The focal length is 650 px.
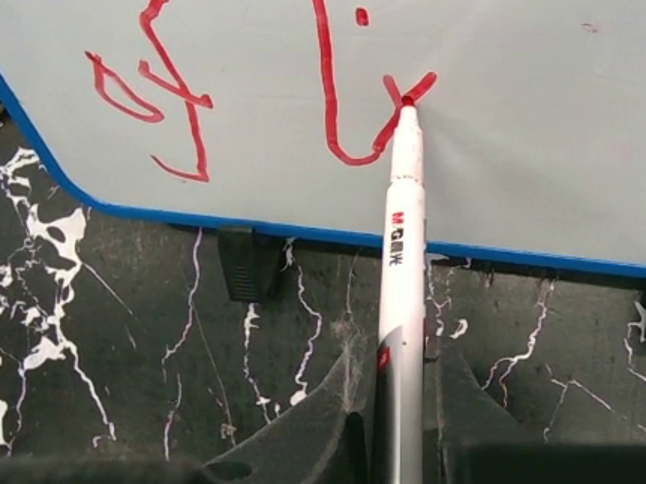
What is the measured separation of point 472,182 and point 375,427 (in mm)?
109

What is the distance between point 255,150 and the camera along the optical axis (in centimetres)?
21.2

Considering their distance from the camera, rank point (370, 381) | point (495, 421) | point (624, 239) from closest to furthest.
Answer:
point (495, 421) → point (370, 381) → point (624, 239)

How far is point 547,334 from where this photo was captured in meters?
0.228

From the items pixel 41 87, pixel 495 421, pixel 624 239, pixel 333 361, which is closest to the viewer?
pixel 495 421

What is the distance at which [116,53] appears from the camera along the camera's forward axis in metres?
0.200

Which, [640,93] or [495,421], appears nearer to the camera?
[495,421]

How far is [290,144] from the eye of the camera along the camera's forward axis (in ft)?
0.671

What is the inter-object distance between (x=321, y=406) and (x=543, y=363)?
0.151 meters

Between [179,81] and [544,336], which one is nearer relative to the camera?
[179,81]

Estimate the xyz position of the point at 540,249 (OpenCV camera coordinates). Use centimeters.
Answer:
(7.0, 0.2, 20.2)

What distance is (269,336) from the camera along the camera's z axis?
0.858ft

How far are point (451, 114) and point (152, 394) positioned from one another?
0.171 metres

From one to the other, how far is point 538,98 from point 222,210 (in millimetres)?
120

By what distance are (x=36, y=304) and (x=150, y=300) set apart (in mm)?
51

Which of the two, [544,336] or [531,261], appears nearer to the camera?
[531,261]

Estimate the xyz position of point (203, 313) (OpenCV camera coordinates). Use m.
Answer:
(-0.046, 0.029, 0.271)

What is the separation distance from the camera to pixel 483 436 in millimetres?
82

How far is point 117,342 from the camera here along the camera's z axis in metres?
0.281

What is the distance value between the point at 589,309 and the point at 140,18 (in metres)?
0.172

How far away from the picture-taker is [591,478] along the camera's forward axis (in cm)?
3.1

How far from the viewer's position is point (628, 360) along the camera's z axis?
219 mm

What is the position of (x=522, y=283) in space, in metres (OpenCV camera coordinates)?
(0.074, 0.016, 0.234)
